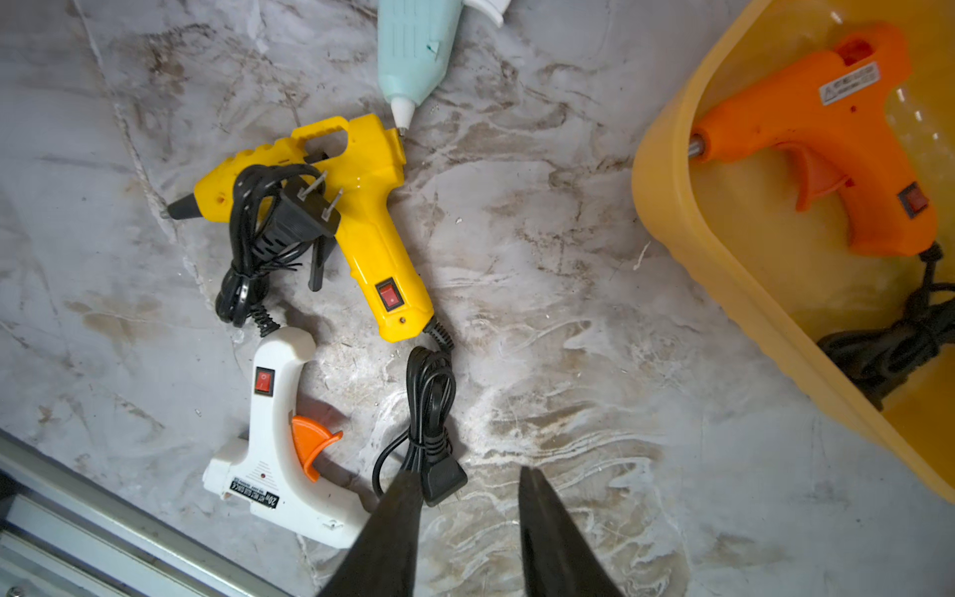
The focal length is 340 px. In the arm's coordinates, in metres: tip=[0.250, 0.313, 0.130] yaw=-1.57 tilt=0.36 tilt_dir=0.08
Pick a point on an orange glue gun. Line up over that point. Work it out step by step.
Orange glue gun: at (836, 130)
Going straight down, the gripper lands at: (478, 362)
Gap right in the image ~ 0.178 m
Gap up in the image ~ 0.121 m
Image right, in the arm's axes = (cos(yaw), sin(yaw)) = (cos(-1.57), sin(-1.57)) = (0.001, -1.000)
Image up, in the arm's axes = (-sin(yaw), cos(yaw)) = (1.000, 0.001)
Move = gap right * image right + gap up * image up = 0.178 * (0.001, -1.000) + 0.121 * (1.000, 0.001) = (0.121, -0.178) m
Goal = tip + move = (0.250, 0.313) + (0.121, -0.178) = (0.371, 0.135) m
Distance to move = sqrt(0.121**2 + (-0.178)**2) = 0.215 m
Lined up before moving (within 0.02 m)? 0.215 >= 0.02, so no
